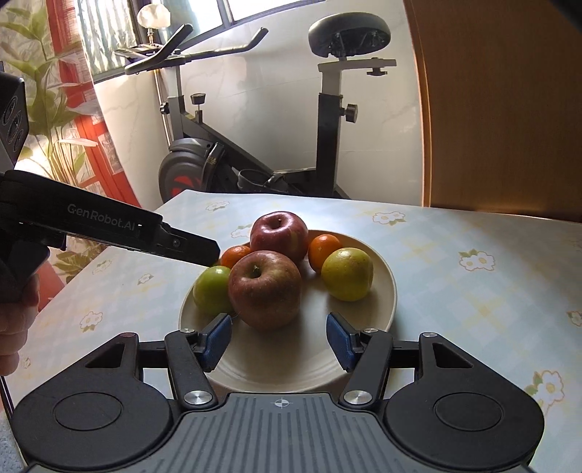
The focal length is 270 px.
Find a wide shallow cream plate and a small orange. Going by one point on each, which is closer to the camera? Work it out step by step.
Wide shallow cream plate: at (291, 358), depth ≈ 20.5 cm
Small orange: at (322, 245), depth ≈ 26.2 cm
Comparison: 20.5 < 26.2
Closer to the camera: wide shallow cream plate
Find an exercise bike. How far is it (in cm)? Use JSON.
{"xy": [203, 160], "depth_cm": 92.5}
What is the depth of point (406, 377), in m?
0.165
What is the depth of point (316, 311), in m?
0.239
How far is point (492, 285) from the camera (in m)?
0.206
